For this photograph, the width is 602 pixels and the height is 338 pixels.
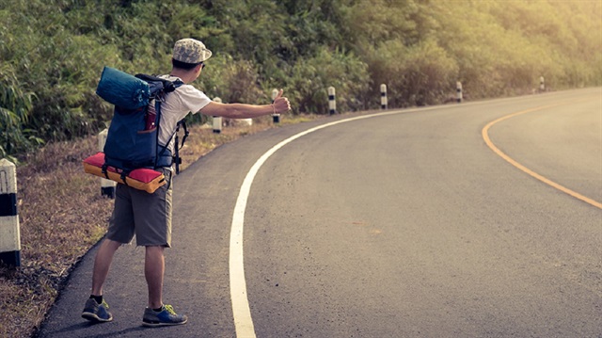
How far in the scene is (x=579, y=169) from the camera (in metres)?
12.2

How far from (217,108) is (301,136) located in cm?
1173

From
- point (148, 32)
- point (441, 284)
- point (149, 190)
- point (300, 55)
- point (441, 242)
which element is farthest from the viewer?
point (300, 55)

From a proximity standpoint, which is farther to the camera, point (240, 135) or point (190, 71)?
point (240, 135)

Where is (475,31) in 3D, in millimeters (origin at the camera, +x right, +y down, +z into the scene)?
(9157, -7207, 40375)

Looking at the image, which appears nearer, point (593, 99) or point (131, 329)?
point (131, 329)

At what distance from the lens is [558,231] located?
785 centimetres

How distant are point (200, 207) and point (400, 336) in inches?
186

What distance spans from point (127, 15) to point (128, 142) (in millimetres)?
19874

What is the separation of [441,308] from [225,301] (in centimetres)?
157

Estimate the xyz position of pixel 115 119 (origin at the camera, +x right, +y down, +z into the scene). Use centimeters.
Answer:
(-121, -33, 503)

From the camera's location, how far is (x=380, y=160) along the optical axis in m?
13.1

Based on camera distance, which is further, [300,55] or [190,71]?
[300,55]

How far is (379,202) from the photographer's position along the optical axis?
9.43 metres

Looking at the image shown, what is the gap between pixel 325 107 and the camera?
24.7 meters

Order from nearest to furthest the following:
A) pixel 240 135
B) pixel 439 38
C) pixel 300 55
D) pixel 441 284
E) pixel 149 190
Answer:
pixel 149 190 < pixel 441 284 < pixel 240 135 < pixel 300 55 < pixel 439 38

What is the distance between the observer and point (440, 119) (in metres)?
21.2

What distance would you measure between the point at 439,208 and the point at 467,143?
6713 mm

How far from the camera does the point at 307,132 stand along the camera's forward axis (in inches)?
697

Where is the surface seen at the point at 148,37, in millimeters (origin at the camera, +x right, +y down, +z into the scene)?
(-4656, -4012, 23438)

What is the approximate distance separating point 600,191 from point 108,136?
7311mm

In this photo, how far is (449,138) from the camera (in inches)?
642

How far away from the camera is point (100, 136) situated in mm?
9266
